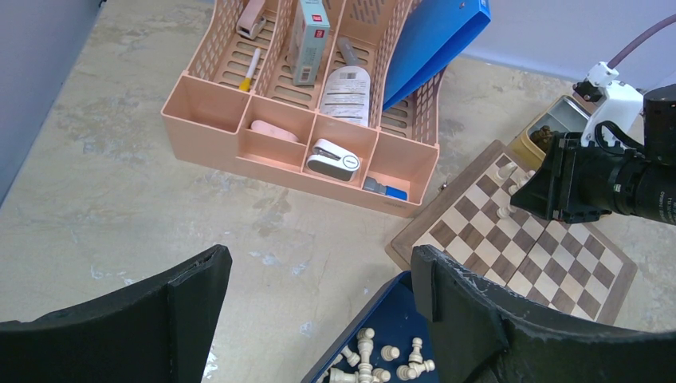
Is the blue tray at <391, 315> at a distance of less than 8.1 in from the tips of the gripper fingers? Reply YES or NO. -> NO.
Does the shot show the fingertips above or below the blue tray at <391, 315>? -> Above.
